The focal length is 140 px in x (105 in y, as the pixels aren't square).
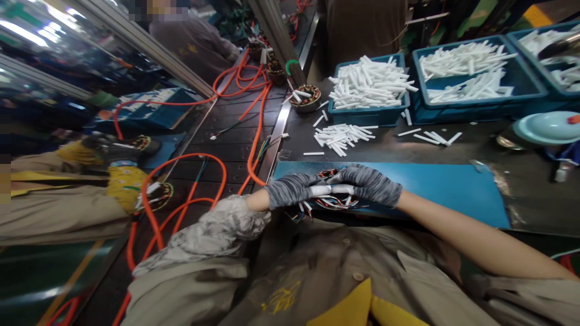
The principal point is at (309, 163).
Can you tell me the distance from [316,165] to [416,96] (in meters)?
0.381

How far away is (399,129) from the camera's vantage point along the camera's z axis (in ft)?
1.349

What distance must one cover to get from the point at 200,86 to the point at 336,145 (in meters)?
0.858

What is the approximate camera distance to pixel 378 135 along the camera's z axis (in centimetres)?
41.3

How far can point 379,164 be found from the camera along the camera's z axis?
1.209ft

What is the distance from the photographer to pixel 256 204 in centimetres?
22.1

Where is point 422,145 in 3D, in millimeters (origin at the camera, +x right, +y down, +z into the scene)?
(297, -62, 374)

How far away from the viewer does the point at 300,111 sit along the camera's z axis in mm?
545

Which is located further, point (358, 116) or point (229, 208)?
point (358, 116)

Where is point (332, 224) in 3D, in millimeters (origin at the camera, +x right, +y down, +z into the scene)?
(74, 267, 470)

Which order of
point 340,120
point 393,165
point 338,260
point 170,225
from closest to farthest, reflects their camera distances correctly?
point 338,260, point 393,165, point 340,120, point 170,225

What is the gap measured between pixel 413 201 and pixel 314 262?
213mm

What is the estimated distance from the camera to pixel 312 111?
532 millimetres

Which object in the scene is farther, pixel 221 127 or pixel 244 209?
pixel 221 127

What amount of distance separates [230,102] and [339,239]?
35.84 inches

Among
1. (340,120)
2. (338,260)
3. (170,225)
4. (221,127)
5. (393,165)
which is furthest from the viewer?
(221,127)

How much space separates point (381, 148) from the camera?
0.395 metres

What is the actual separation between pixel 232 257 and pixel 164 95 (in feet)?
3.466

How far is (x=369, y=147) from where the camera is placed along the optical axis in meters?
0.405

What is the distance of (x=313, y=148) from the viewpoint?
1.466ft

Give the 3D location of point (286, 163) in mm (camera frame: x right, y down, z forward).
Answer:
(-75, 0, 445)

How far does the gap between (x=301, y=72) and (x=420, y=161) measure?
22.27 inches

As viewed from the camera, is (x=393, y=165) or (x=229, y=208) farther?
(x=393, y=165)
